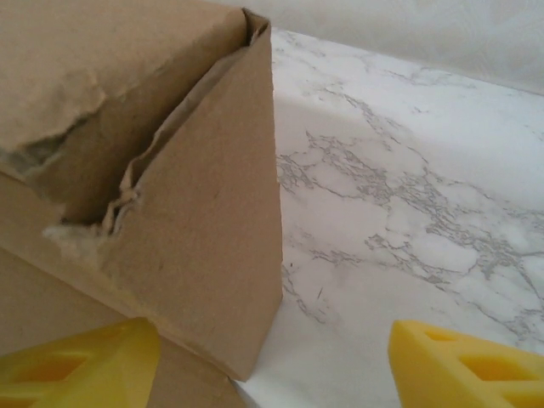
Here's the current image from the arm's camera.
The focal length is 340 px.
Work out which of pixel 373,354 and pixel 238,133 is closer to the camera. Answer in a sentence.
Of pixel 373,354 and pixel 238,133, the one in front from the camera's view is pixel 238,133.
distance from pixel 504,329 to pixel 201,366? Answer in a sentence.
Measured in 3D, the distance from pixel 504,329 to pixel 201,366 is 165 millimetres.
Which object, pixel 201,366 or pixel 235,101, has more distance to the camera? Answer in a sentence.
Checking pixel 201,366 against pixel 235,101, the farther from the camera turns out to be pixel 201,366.
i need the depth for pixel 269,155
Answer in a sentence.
The distance from the camera to pixel 269,155 is 86 millimetres.
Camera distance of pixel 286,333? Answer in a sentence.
Pixel 286,333 sits 184 millimetres from the camera.
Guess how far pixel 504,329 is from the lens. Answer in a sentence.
Pixel 504,329 appears at a camera distance of 181 millimetres.
